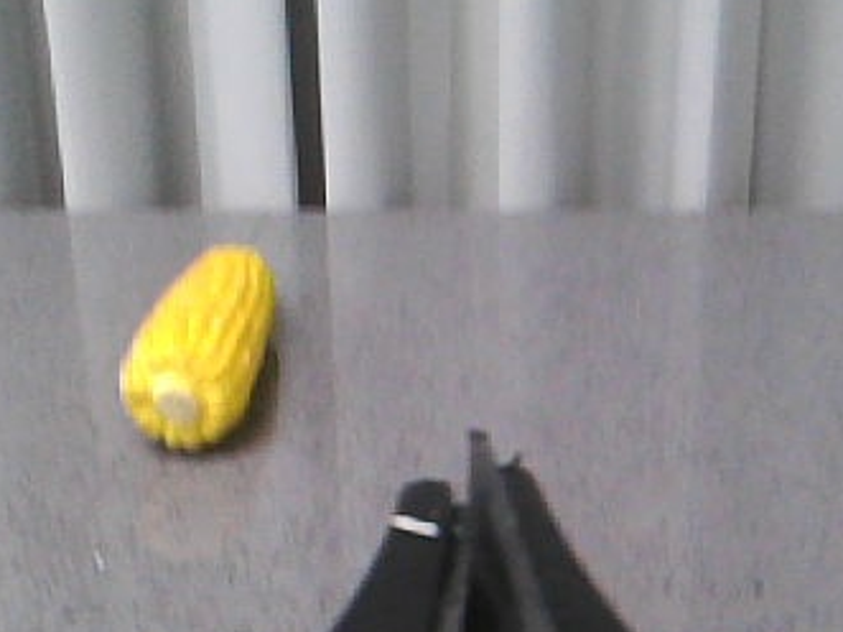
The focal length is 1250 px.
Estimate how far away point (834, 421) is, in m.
0.526
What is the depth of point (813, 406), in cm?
54.0
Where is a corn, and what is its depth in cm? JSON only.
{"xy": [194, 358], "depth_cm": 49.7}
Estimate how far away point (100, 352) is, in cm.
60.4
